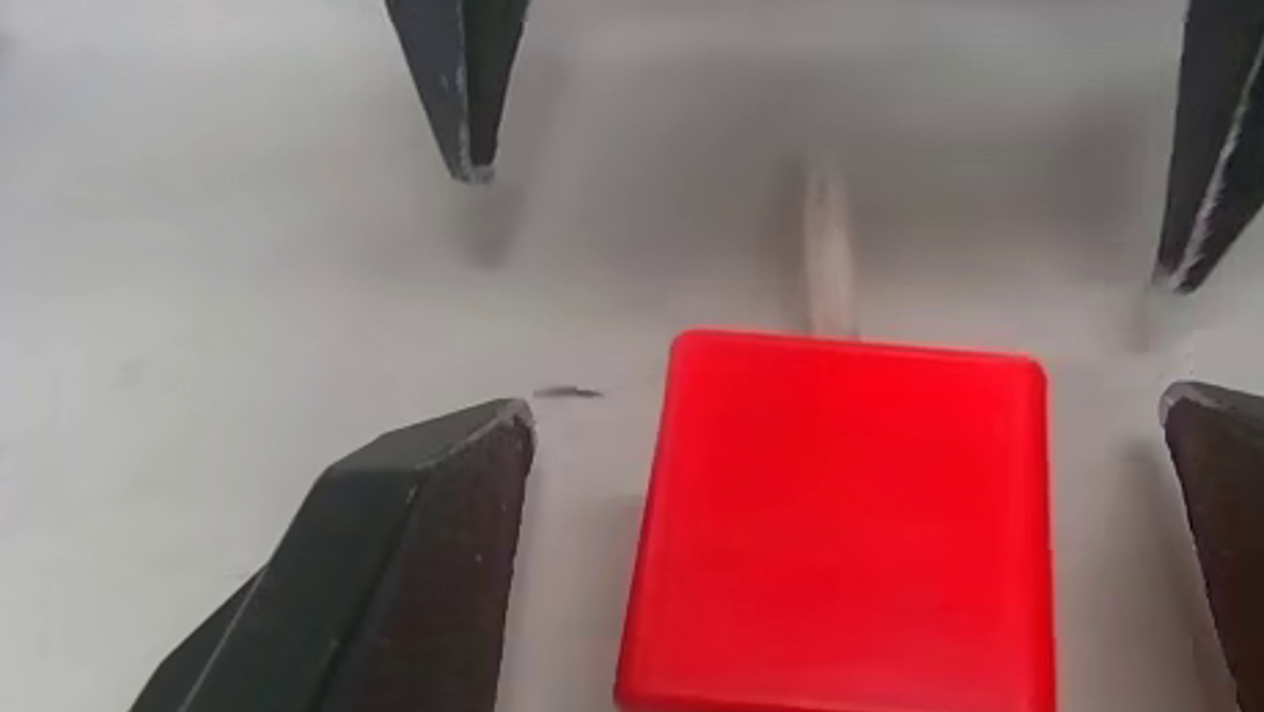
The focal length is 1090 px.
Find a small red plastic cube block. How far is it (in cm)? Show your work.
Pixel: (842, 589)
Endpoints: (637, 564), (1051, 598)
Apparent span = √((1051 − 637)² + (598 − 564)²) = 415 px
Real span ≈ 2.9 cm
Depth = focal length × real span / apparent span = 1090 × 2.9 / 415 = 7.6 cm
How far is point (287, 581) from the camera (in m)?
0.07
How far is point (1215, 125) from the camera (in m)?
0.10
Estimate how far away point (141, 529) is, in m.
0.10
